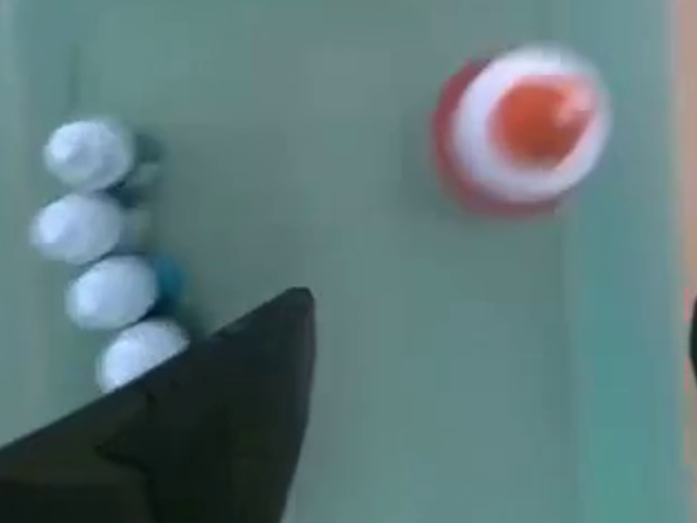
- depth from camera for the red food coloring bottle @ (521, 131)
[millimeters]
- The red food coloring bottle @ (521, 131) sits about 122 millimeters away.
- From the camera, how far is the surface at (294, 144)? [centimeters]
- 22.2 centimeters or so.
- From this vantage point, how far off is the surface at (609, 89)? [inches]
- 8.6 inches.
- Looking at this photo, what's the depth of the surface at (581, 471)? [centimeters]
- Roughly 22.6 centimeters.
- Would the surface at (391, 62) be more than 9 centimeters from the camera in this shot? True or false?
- True.
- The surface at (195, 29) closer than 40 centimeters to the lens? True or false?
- True.
